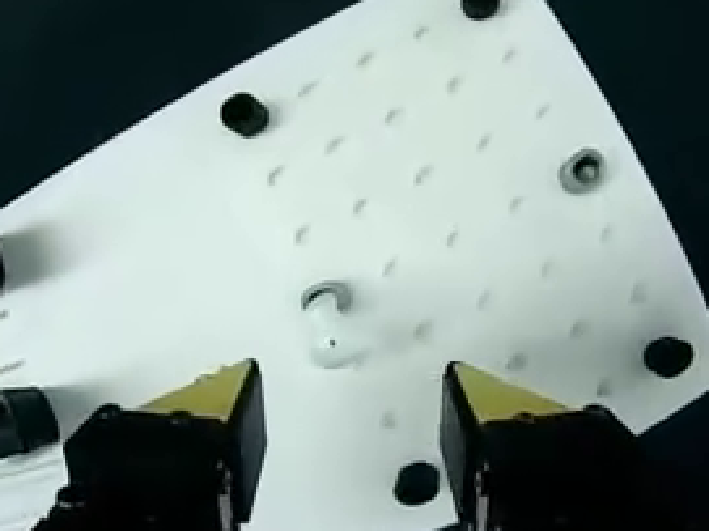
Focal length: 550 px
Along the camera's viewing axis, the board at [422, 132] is 6.1 inches out.
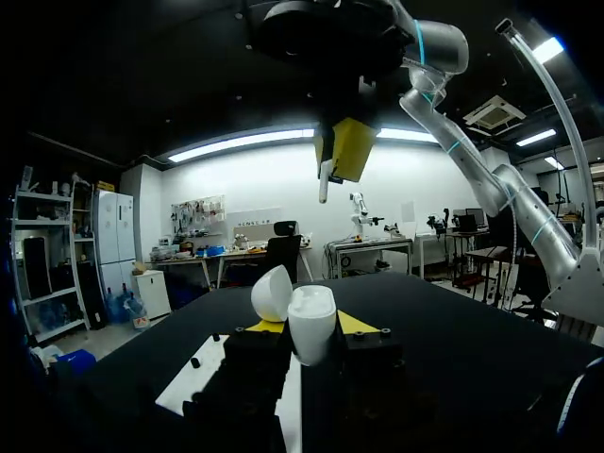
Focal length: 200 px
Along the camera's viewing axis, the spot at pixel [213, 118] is 98.9 inches out.
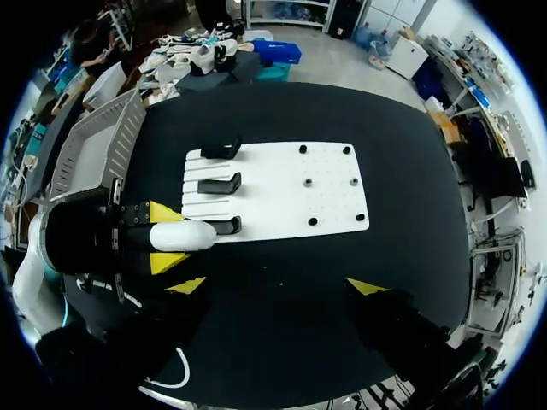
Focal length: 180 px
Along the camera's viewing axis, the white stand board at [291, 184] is 10.8 inches out.
